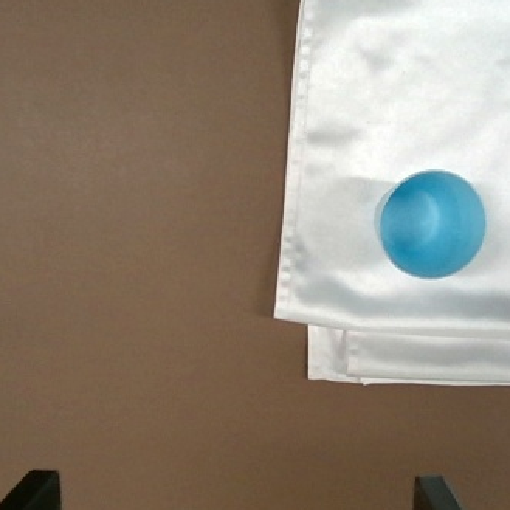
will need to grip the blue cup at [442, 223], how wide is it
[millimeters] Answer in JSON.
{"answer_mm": 77}
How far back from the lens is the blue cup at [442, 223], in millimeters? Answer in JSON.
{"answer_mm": 434}
